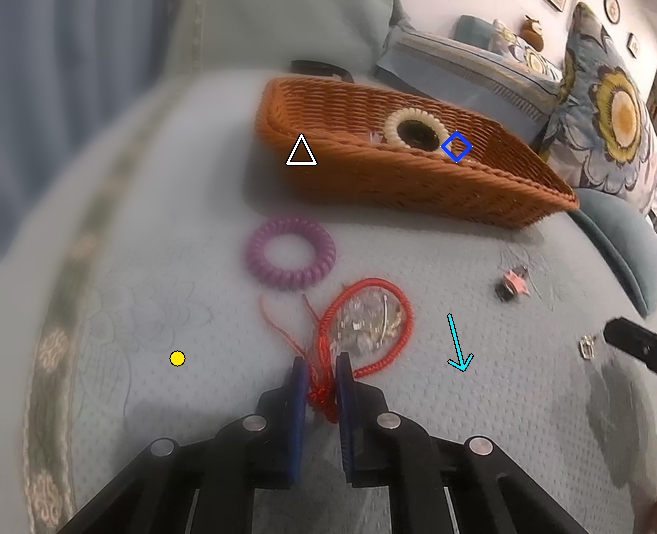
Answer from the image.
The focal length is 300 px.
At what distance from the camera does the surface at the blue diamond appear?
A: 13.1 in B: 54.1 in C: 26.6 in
A
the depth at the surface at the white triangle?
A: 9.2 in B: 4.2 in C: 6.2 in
C
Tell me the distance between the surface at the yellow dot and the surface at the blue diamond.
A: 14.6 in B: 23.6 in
A
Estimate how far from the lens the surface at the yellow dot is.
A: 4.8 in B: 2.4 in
A
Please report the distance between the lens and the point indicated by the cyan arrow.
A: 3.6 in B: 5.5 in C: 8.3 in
B
